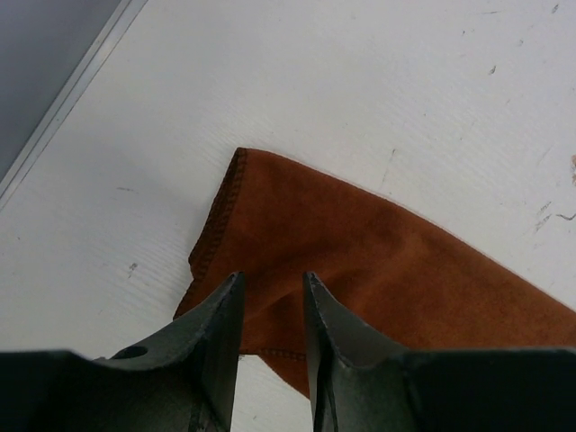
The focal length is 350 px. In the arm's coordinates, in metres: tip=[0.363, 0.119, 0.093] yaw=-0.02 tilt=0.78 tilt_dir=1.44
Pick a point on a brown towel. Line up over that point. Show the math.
Brown towel: pixel (284, 220)
Spot straight below the gripper: (265, 248)
Offset right in the picture ≈ 0.012 m
Offset up in the picture ≈ 0.018 m
Picture right, in the arm's axes = (cos(yaw), sin(yaw)) = (cos(-0.02), sin(-0.02)) = (1.000, -0.020)
Picture up, in the arm's axes = (-sin(yaw), cos(yaw)) = (0.020, 1.000)
Move = offset right * picture right + offset up * picture up = 0.012 * (1.000, -0.020) + 0.018 * (0.020, 1.000) = (0.012, 0.018) m
New position = tip + move = (0.363, 0.119) + (0.012, 0.018) = (0.375, 0.137) m
Distance to move = sqrt(0.012^2 + 0.018^2) = 0.022 m
Lined up before the move (within 0.02 m)? 0.022 >= 0.02, so no
